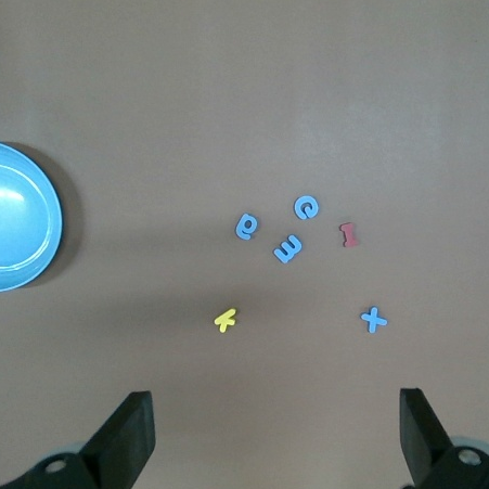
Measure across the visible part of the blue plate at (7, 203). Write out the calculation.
True size ≈ 18.8 cm
Edge pixels: (8, 146), (8, 290)
Apparent size = 290 - 146 = 144 px
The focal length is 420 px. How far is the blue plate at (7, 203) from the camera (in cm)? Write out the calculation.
Distance from the camera = focal length * true size / apparent size = 420 * 18.8 / 144 = 54.8 cm
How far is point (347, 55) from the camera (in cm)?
54.7
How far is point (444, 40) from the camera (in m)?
0.55
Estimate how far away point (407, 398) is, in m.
0.14
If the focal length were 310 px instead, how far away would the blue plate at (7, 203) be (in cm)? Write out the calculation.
Distance from the camera = focal length * true size / apparent size = 310 * 18.8 / 144 = 40.5 cm
